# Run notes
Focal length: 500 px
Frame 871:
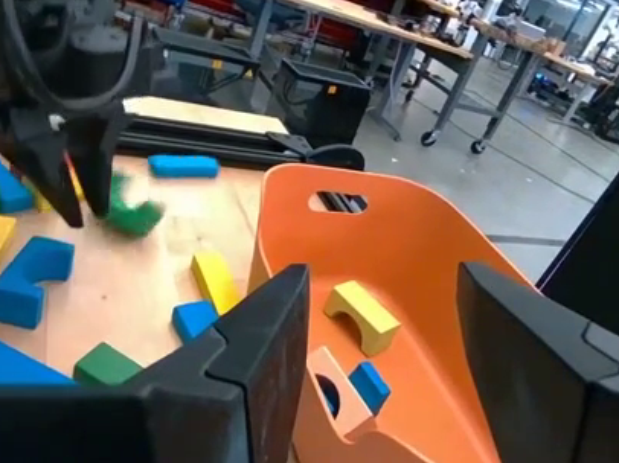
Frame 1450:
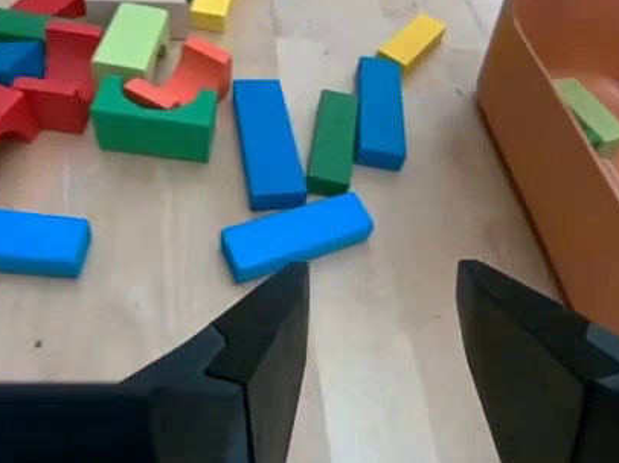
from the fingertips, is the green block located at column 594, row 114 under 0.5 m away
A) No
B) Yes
B)
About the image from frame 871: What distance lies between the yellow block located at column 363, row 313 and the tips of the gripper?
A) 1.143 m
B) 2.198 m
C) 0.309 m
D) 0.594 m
C)
